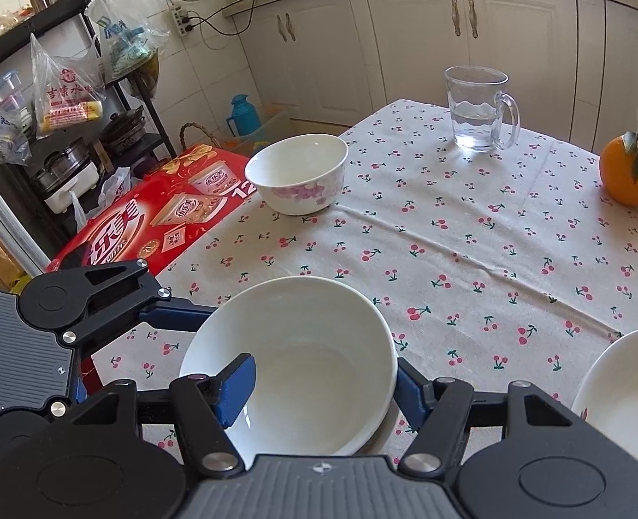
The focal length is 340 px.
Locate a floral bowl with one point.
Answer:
(298, 174)

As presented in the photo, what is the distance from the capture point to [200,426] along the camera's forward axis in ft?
0.22

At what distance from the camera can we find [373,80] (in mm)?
1270

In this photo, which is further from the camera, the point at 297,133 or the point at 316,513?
the point at 297,133

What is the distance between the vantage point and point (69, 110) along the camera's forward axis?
846mm

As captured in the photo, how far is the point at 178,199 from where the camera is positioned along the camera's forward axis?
1.733 ft

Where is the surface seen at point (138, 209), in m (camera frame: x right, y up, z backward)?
(-0.319, 0.093, -0.547)

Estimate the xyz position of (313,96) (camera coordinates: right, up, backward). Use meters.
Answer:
(-0.028, 0.803, -1.560)

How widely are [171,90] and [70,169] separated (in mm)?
721

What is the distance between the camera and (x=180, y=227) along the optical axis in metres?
0.46

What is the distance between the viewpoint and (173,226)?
0.47 m

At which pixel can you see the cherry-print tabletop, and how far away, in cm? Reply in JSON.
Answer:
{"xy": [472, 242], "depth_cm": 28.8}

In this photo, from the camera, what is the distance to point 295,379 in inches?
6.37

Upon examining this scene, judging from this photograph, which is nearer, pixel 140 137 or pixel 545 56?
pixel 545 56

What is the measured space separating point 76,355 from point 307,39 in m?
1.57

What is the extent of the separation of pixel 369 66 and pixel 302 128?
2.018 feet

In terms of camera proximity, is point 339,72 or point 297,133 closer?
point 339,72

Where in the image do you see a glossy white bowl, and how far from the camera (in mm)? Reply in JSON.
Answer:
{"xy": [297, 362], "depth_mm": 167}

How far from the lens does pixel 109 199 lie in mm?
932

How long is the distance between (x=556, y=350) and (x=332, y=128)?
1.60m
